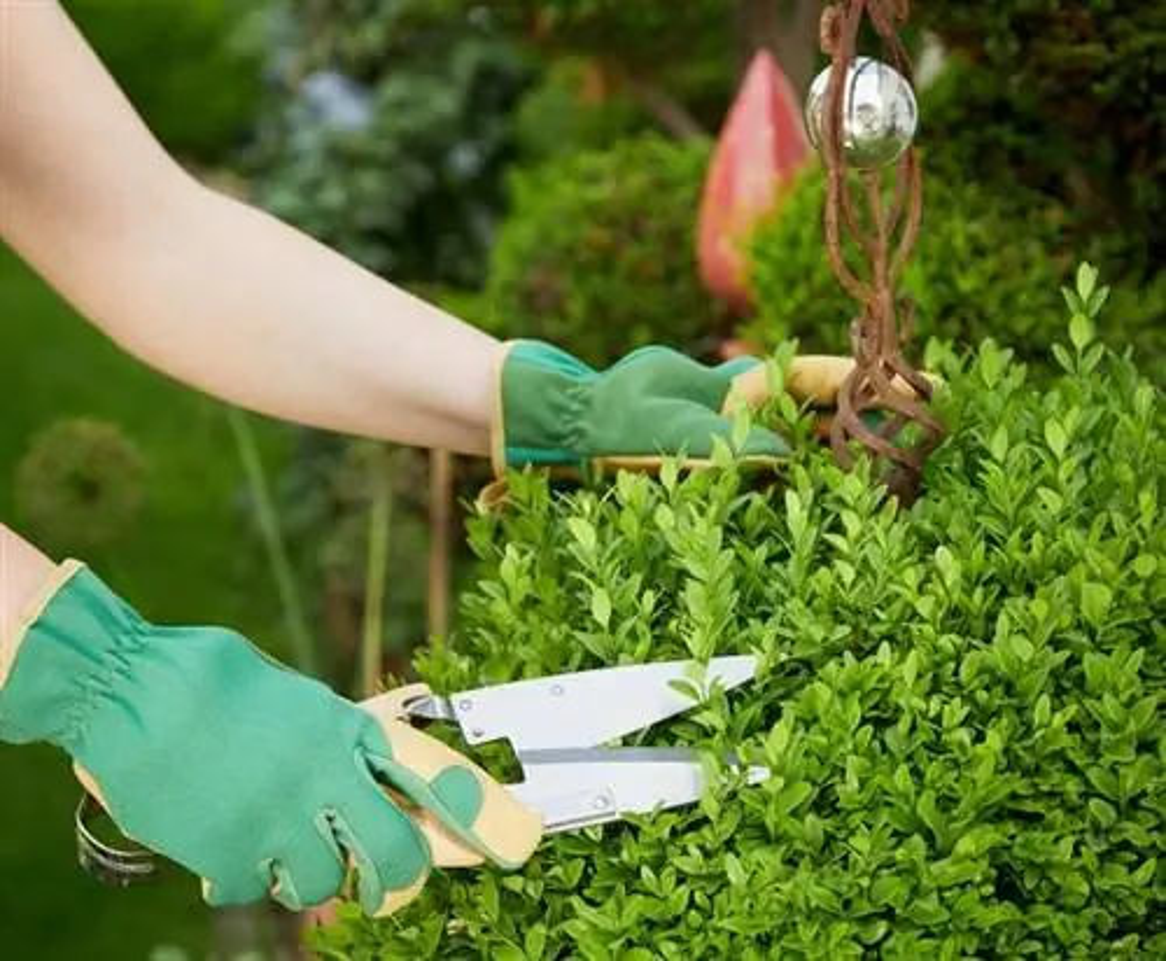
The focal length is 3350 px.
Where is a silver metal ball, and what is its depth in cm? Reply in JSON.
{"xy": [866, 113], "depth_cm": 173.6}
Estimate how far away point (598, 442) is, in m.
1.925
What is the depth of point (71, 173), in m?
1.966
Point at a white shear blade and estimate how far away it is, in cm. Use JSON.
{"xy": [586, 703], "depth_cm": 166.3}
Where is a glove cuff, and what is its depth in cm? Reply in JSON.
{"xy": [539, 407], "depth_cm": 193.1}
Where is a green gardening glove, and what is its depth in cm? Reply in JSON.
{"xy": [616, 411], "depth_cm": 191.6}
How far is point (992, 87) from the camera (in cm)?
251.6
